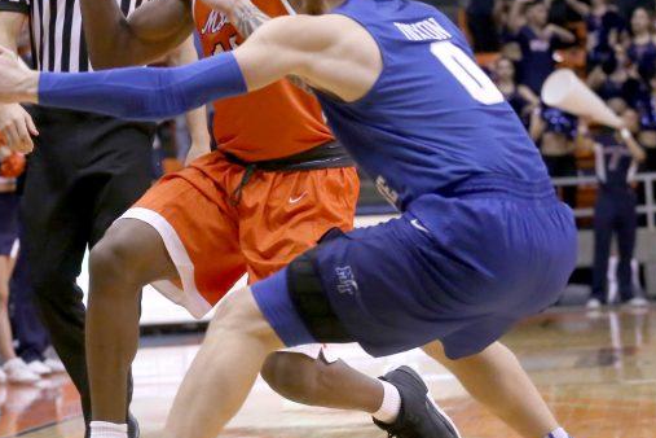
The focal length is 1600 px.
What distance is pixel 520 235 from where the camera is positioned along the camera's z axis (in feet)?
12.9

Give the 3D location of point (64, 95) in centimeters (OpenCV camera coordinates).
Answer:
(-61, -29, 372)

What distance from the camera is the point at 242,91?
380 cm

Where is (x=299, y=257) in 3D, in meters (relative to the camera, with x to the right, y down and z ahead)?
(-0.07, 0.10, 4.00)

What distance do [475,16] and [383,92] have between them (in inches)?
533

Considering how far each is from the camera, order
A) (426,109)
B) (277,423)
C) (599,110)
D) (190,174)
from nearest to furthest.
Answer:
1. (426,109)
2. (190,174)
3. (277,423)
4. (599,110)

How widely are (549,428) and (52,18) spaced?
7.08 feet

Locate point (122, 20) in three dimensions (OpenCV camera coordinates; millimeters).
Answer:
(-621, -599, 4818)

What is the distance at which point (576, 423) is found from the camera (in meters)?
6.19

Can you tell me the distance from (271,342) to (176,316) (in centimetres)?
932

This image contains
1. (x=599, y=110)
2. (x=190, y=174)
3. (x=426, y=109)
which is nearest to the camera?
(x=426, y=109)

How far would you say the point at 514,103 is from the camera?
15.6 m

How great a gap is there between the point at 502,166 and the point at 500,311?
368 millimetres

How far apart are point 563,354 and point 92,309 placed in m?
5.45

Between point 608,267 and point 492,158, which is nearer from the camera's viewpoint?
point 492,158

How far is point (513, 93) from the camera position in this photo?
1547 cm

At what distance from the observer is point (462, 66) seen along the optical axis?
4.11 m

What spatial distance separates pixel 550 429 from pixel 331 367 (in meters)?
0.66

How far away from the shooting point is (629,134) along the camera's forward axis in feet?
49.1

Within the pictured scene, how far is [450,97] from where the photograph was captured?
4.02 meters

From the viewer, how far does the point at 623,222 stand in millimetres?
14829

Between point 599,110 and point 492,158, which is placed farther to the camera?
point 599,110
